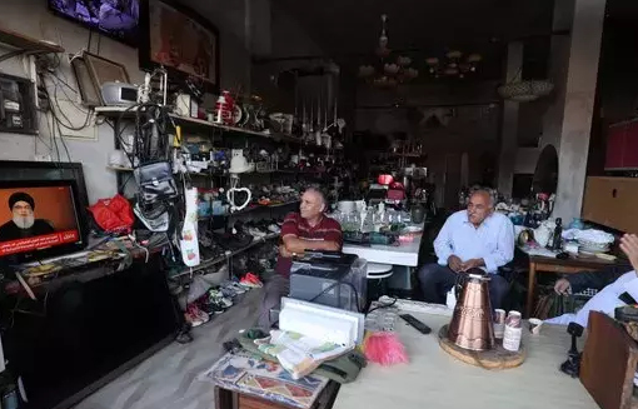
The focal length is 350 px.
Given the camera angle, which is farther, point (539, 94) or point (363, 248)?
point (539, 94)

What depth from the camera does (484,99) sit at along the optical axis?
10.00 meters

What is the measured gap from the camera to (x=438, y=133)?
10579 millimetres

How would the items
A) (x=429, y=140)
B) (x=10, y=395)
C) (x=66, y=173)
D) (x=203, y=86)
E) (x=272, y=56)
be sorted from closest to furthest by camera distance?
1. (x=10, y=395)
2. (x=66, y=173)
3. (x=203, y=86)
4. (x=272, y=56)
5. (x=429, y=140)

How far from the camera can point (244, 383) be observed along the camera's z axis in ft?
3.40

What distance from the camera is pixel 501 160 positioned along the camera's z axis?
789 cm

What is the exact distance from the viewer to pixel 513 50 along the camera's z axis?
6664mm

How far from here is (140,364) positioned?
243 cm

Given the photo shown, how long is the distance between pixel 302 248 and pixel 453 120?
9531mm

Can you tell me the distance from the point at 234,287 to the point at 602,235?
11.3 ft

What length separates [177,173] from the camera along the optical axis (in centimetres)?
280

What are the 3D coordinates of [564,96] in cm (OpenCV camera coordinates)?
(280, -122, 387)

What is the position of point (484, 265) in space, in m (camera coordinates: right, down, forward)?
(1.28, 0.47, 2.62)

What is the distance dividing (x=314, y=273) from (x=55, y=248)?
1828 millimetres

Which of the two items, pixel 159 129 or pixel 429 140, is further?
pixel 429 140

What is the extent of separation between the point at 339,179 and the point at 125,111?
4884 millimetres

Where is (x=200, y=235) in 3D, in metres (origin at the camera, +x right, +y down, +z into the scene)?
(-1.10, 0.30, 3.28)

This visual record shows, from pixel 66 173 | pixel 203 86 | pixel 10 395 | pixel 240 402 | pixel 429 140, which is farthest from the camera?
pixel 429 140

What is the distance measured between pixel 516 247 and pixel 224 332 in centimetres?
265

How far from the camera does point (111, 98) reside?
8.22 feet

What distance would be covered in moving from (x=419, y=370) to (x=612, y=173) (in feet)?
12.0

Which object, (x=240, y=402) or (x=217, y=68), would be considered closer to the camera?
(x=240, y=402)

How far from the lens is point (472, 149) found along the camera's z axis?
10241mm
